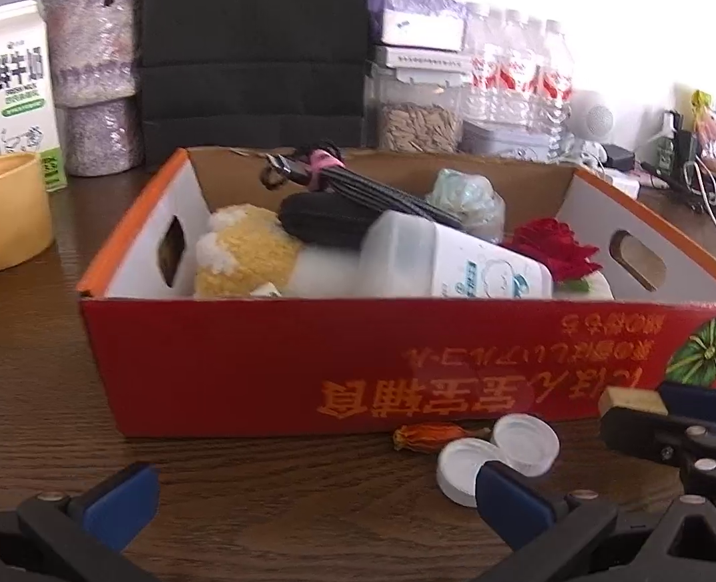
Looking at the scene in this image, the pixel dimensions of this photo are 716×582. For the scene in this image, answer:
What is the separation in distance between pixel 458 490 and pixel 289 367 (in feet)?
0.263

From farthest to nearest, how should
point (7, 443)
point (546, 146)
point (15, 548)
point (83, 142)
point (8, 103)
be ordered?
1. point (546, 146)
2. point (83, 142)
3. point (8, 103)
4. point (7, 443)
5. point (15, 548)

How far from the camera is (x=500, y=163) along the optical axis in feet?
1.277

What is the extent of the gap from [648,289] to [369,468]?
0.776 ft

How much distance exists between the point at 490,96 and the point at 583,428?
1.748 feet

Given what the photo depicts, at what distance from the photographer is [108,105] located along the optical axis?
1.671 feet

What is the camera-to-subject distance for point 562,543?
0.073 metres

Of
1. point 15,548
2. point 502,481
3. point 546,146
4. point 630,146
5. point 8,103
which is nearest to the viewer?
point 15,548

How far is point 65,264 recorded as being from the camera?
13.24 inches

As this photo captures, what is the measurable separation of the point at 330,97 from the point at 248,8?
5.59 inches

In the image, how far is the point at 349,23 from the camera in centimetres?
50.3

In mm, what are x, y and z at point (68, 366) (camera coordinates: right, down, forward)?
(-155, 38, 233)

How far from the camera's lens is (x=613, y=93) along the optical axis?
2.310 feet

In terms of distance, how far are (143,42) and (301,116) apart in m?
0.205

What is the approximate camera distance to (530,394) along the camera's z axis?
0.207 meters

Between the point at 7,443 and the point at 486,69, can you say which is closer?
the point at 7,443

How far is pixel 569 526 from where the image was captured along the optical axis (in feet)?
0.256

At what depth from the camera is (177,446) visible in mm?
194

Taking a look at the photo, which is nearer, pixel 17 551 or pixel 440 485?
pixel 17 551

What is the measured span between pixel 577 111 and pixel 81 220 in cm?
67.1

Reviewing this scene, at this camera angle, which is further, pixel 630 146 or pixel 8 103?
pixel 630 146

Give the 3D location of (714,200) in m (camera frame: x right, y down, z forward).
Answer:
(0.597, -0.167, 0.669)

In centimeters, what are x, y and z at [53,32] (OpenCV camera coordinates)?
(-33.6, -30.9, 43.7)
